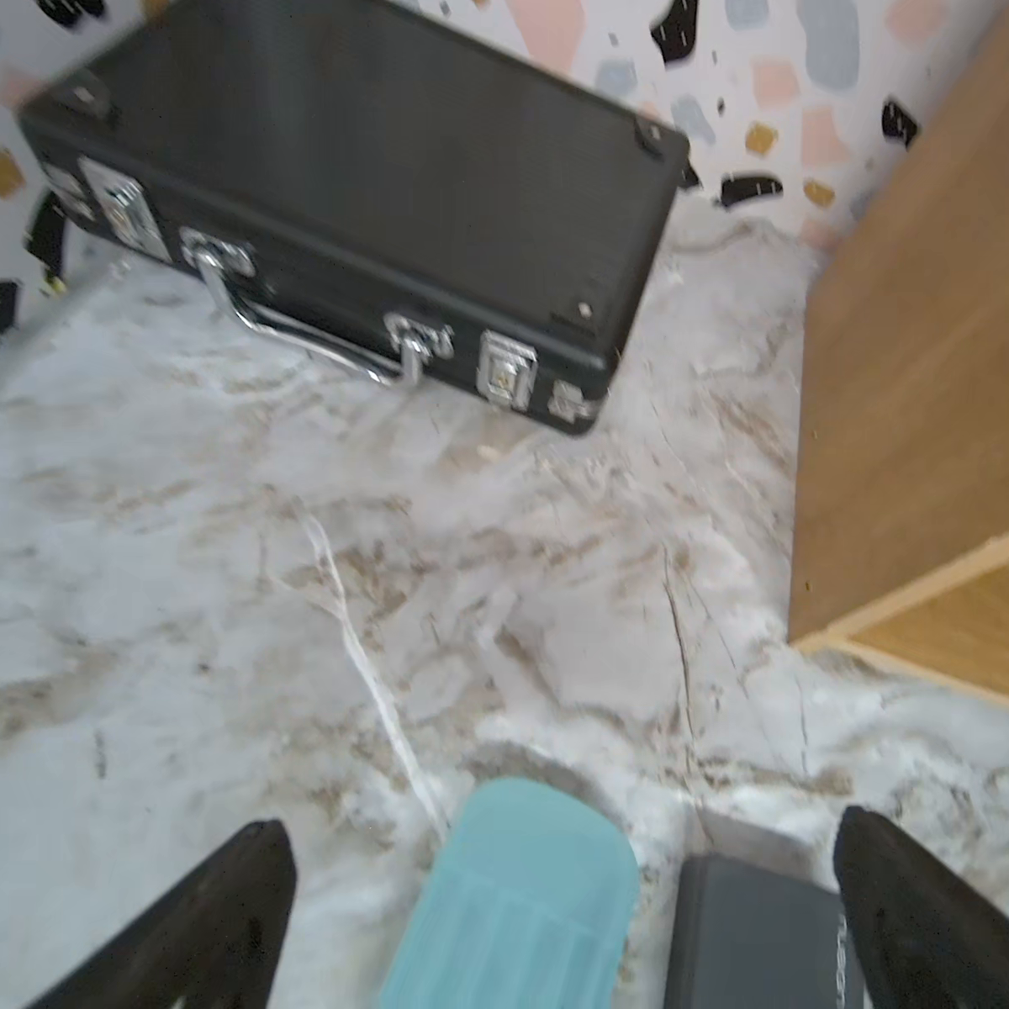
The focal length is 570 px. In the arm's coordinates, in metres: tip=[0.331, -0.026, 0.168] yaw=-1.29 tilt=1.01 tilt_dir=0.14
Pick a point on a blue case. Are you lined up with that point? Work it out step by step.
Blue case: pixel (518, 909)
Going straight down, the gripper lands at: (480, 863)
Offset right in the picture ≈ 0.015 m
Offset up in the picture ≈ -0.014 m
Picture right, in the arm's axes = (cos(yaw), sin(yaw)) = (cos(-1.29), sin(-1.29)) = (0.277, -0.961)
Picture up, in the arm's axes = (-sin(yaw), cos(yaw)) = (0.961, 0.277)
Move = offset right × picture right + offset up × picture up = 0.015 × (0.277, -0.961) + (-0.014) × (0.961, 0.277) = (-0.009, -0.018) m
Target = tip + move = (0.331, -0.026) + (-0.009, -0.018) = (0.322, -0.044) m
Length of the move = √((-0.009)² + (-0.018)²) = 0.02012 m
Lined up (within 0.02 m)? 0.02012 ≥ 0.02, so no
